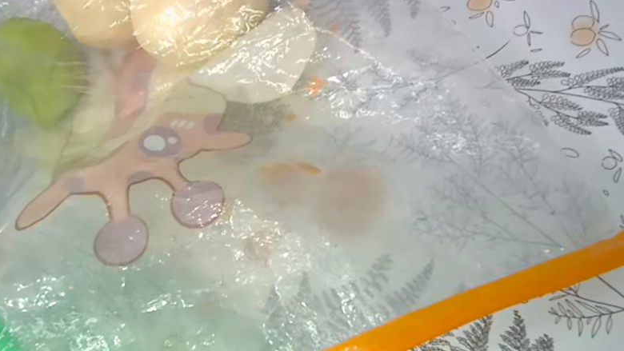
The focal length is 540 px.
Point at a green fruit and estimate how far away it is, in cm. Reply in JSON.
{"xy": [32, 61], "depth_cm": 40.4}
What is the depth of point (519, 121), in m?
0.272
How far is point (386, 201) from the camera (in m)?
0.287
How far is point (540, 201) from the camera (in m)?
0.254
